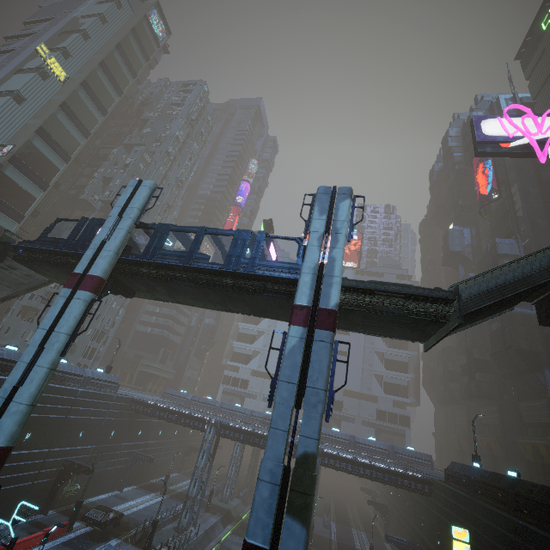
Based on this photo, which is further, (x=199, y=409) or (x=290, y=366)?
(x=199, y=409)

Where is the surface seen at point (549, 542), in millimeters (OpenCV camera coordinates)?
(14017, 13666, 14039)

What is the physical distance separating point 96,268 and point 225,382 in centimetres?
6865

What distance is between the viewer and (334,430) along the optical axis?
4638 cm

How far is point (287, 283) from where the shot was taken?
15594mm

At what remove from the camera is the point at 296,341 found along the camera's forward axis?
41.5 ft

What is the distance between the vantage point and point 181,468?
54.5 meters

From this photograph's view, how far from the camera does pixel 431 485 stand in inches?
1167

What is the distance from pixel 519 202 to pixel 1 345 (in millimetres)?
88591

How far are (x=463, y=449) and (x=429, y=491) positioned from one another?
34008 millimetres

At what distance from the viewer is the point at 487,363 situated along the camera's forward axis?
158ft

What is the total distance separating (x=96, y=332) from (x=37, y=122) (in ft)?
110

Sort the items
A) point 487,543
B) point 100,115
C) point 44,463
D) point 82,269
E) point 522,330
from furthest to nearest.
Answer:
point 100,115
point 522,330
point 44,463
point 487,543
point 82,269

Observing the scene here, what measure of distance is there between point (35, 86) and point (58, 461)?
50683 millimetres

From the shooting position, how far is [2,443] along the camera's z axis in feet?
41.8

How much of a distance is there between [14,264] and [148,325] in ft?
172

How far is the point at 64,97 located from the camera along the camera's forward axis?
1647 inches

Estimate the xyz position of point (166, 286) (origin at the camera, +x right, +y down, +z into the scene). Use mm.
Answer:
(-7344, 784, 18578)

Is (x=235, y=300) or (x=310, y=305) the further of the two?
(x=235, y=300)

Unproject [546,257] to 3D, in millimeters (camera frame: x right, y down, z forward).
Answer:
(14179, -918, 14336)

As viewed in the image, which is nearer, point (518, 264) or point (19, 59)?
point (518, 264)

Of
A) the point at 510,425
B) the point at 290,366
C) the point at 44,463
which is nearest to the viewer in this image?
the point at 290,366

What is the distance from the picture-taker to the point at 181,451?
2163 inches
